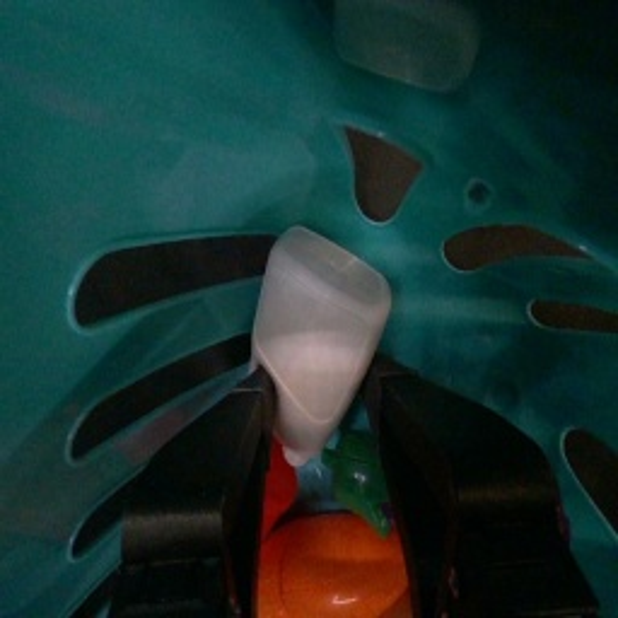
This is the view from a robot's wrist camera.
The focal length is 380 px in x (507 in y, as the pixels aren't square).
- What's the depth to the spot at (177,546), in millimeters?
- Its depth is about 69 mm.
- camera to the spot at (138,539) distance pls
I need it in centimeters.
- It's roughly 6.9 cm from the lens.
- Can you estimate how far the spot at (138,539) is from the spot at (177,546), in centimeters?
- My estimate is 0.7 cm.
